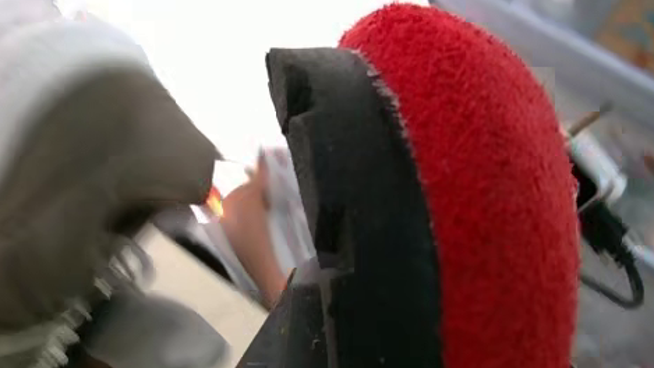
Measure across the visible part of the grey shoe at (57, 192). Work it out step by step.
Real size: about 13.4 cm
Opposite edges: (11, 331), (112, 30)
Size in the image = sqrt((112 - 11)^2 + (331 - 30)^2) = 317 px
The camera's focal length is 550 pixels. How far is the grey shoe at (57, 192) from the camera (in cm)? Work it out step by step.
Depth = focal length * real size / size in the image = 550 * 13.4 / 317 = 23.2 cm
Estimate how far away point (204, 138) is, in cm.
24.2
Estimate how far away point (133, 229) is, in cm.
23.6
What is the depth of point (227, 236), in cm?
103.5
